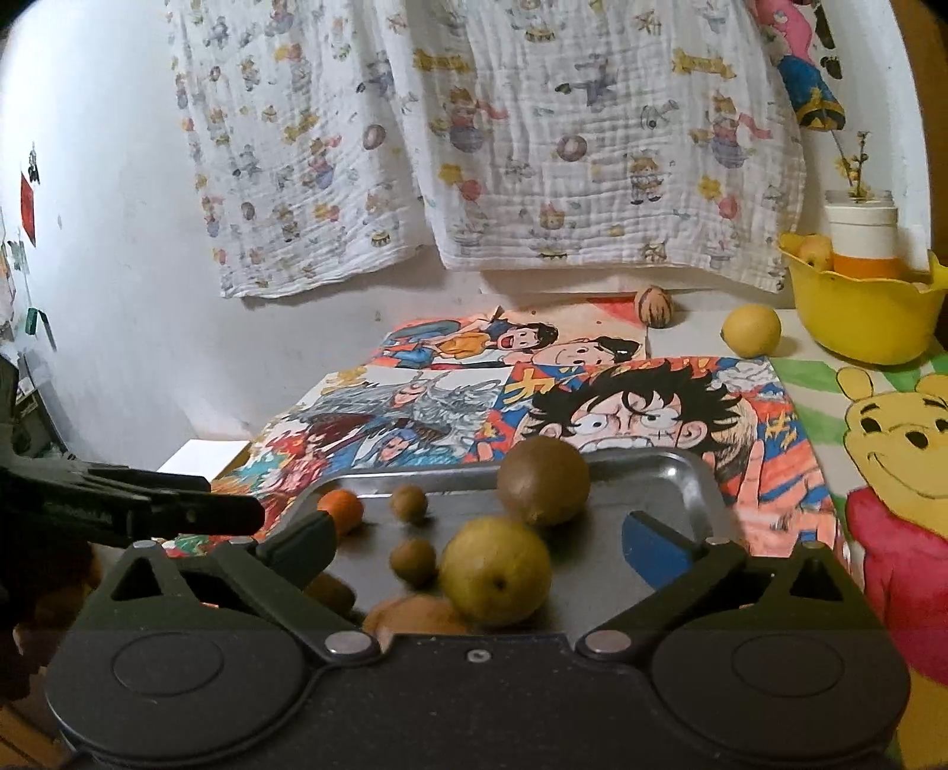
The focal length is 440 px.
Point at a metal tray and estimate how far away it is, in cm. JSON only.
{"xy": [669, 485], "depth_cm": 26.8}
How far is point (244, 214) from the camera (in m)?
0.672
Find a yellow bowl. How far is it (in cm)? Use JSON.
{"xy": [854, 311], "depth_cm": 28.4}
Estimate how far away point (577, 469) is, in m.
0.259
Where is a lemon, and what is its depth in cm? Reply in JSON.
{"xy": [752, 330], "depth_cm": 36.3}
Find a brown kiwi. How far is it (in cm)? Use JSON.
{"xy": [544, 474], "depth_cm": 25.4}
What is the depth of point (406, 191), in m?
0.553
